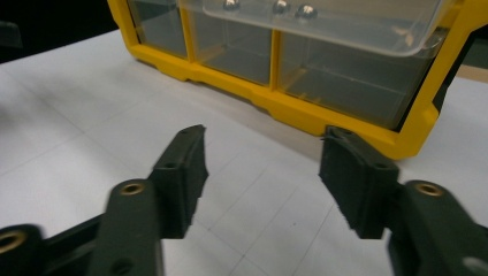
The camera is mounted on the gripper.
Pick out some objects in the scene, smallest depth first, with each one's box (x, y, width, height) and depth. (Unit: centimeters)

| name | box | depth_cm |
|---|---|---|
| clear plastic tray | [203, 0, 249, 56] | 15.1 |
| yellow storage organizer | [108, 0, 380, 159] | 18.4 |

